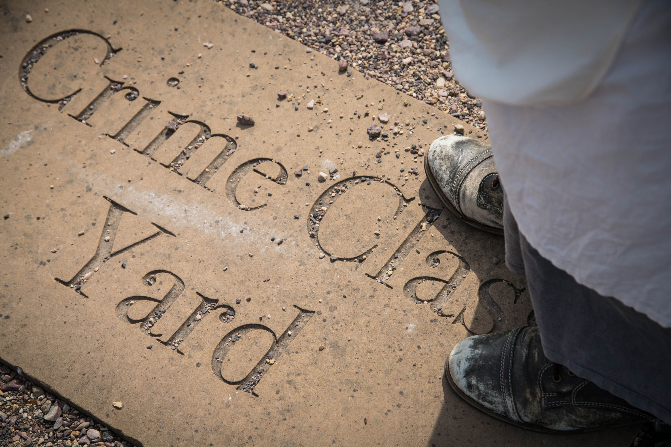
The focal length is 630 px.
Q: So how far away from us is the boot sole at <517, 423> in this picture? Tell me briefly.
A: About 0.72m.
Q: Does the dusty shoe at <531, 386> stretch wider than 0.06m?
A: yes
Q: How far off is the dusty shoe at <531, 386> from the boot sole at <517, 423>? Tell me briefly.
A: Straight line: 0.05m.
